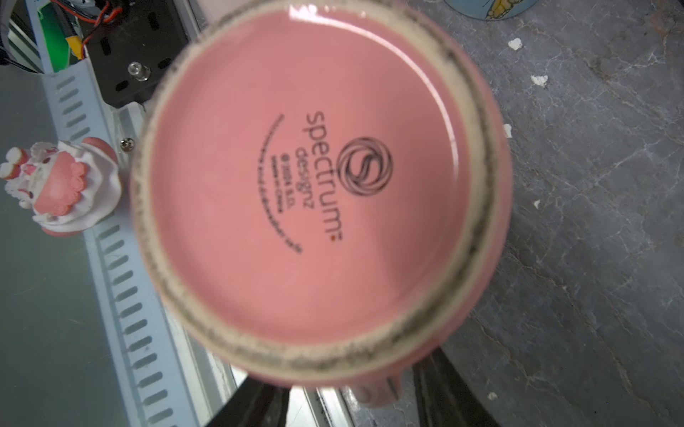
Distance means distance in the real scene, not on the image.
I'd like to know the distance between the spot at pixel <493, 22> and the spot at pixel <616, 288>. No need to be exact. Answer: About 183 millimetres
Is the spot at pixel <516, 287> less than 72 millimetres from the camera? Answer: No
Can you see whether the spot at pixel <564, 325> or the spot at pixel <493, 22> is farther from the camera? Answer: The spot at pixel <493, 22>
Distance between the spot at pixel <516, 287> and the spot at pixel <615, 202> please
No need to be exact. Answer: About 81 millimetres
How far from the camera would you say the spot at pixel <111, 280> is? No need to be exact. Answer: About 167 millimetres
Distance of the spot at pixel <616, 288> from the lens? No need to be exact. Answer: About 147 millimetres
Give me the depth of the spot at pixel <549, 201>. No need to be exact. Answer: About 156 millimetres
The spot at pixel <615, 202> is how far from the camera? No need to be exact. Answer: About 153 millimetres
